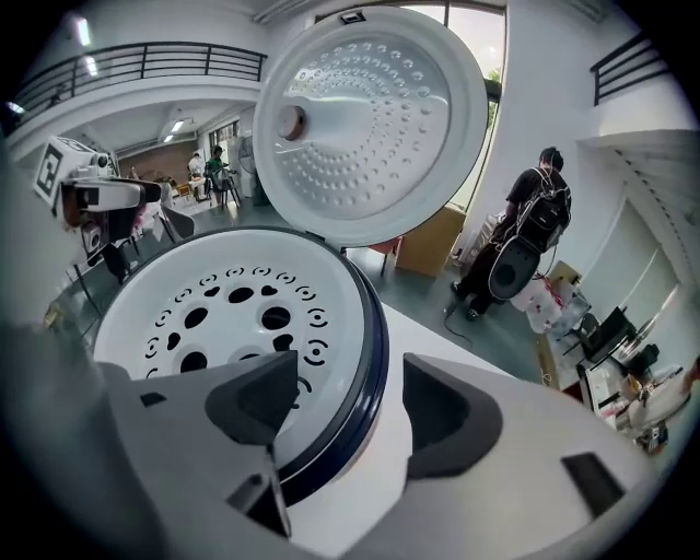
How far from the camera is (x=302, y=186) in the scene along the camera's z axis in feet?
0.613

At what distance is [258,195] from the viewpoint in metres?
3.350

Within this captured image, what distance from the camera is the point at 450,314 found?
57.08 inches

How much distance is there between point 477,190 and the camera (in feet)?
6.089

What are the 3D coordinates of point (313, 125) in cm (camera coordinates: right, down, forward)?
(-4.0, -16.4, 14.4)

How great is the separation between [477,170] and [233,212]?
4413 millimetres

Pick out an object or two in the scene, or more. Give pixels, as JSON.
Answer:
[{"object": "tray", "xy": [220, 316]}]

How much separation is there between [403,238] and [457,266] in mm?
1131

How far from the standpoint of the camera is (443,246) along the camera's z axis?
1595 millimetres

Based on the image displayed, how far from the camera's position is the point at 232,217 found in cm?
273.3

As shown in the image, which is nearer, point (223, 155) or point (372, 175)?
point (372, 175)

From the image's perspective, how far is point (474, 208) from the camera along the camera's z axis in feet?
6.466

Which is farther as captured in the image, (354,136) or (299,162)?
(299,162)

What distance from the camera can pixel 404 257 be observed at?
71.12 inches

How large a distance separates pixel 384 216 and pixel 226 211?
401.8cm

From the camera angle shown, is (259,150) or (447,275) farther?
(447,275)

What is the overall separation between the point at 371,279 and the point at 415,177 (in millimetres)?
1577

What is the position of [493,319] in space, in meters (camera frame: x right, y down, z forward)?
(1.570, 0.508, 1.435)
